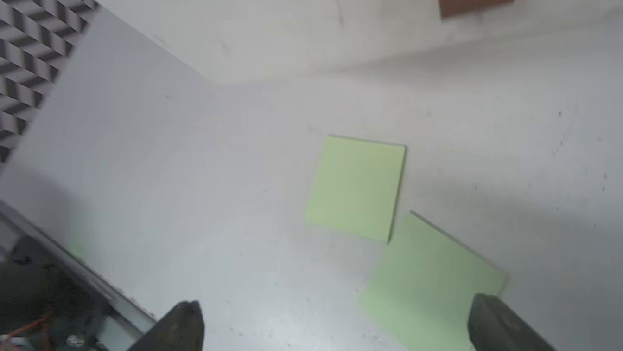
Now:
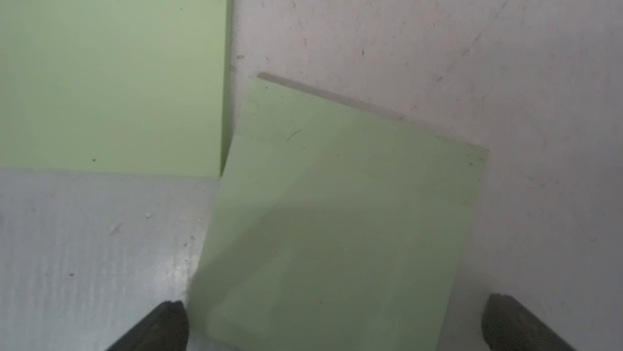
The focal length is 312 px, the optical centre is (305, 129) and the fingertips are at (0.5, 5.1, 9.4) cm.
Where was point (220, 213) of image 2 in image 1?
[384, 259]
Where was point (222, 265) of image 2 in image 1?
[375, 279]
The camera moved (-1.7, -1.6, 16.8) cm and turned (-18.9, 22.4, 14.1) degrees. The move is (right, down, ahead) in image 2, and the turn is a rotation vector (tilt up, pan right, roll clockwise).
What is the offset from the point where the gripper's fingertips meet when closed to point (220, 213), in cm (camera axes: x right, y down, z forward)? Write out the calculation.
Same point in image 1: (384, 259)
Lens distortion: small, but non-square pixels can throw off triangulation
Depth ≈ 9.7 cm
Right of the camera = (x - centre x) · depth / focal length = (220 - 305) · 9.7 / 312 = -2.6 cm
Down from the camera = (y - centre y) · depth / focal length = (213 - 129) · 9.7 / 312 = 2.6 cm
Offset = (right, down, depth) - fingertips = (-2.6, 2.6, 9.7) - (0.5, 5.1, 9.4) = (-3.1, -2.5, 0.3) cm
Between the fingers? no
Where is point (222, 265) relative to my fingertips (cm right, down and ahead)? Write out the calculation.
Same point in image 1: (375, 279)
Lens distortion: small, but non-square pixels can throw off triangulation
Depth ≈ 9.7 cm
Right of the camera ≈ -2.6 cm
Down from the camera ≈ 4.0 cm
Offset = (right, down, depth) - fingertips = (-2.6, 4.0, 9.7) - (0.5, 5.1, 9.4) = (-3.1, -1.1, 0.3) cm
Between the fingers? maybe
